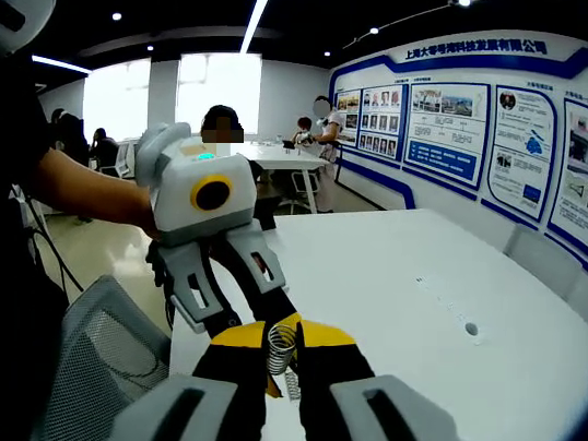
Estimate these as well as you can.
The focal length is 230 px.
Question: For this image, is the point at x=221, y=171 less than 30 centimetres away from the camera? (yes/no)
Answer: Yes.

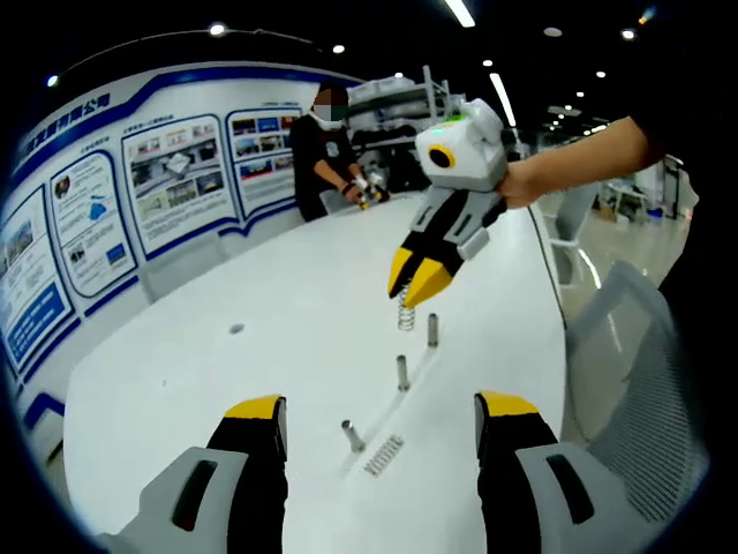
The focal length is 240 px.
Question: For this image, is the point at x=260, y=287 less than 30 centimetres away from the camera? (yes/no)
Answer: No.

